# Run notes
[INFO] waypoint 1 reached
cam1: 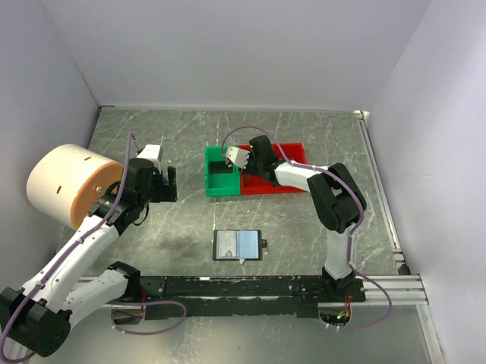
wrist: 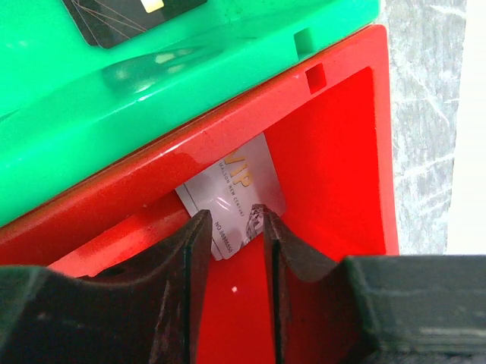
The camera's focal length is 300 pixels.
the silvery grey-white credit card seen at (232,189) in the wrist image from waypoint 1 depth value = 0.17 metres.
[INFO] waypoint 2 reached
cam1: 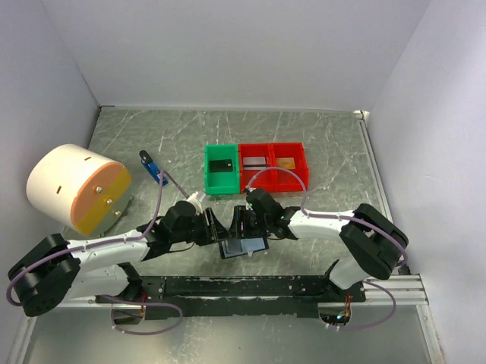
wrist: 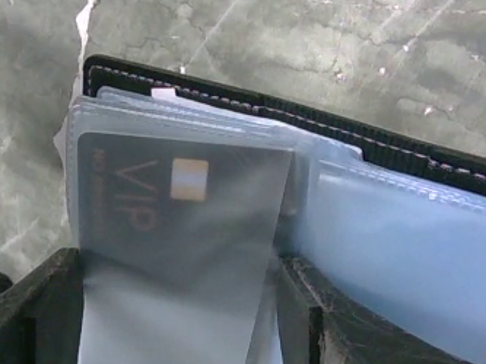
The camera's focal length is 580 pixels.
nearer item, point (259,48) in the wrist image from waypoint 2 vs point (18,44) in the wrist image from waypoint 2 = Point (259,48) in the wrist image from waypoint 2.
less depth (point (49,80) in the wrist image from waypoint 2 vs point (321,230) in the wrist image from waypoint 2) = Point (321,230) in the wrist image from waypoint 2.
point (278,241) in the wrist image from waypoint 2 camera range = 0.14 metres.
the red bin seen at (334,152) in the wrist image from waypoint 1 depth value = 0.13 metres.
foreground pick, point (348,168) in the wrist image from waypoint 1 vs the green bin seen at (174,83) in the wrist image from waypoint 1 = The green bin seen at (174,83) in the wrist image from waypoint 1.
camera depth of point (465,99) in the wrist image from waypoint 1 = 0.32 metres.
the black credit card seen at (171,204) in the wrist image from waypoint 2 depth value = 0.14 metres.
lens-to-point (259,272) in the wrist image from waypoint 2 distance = 0.14 metres.
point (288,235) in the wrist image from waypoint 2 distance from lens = 0.14 metres.
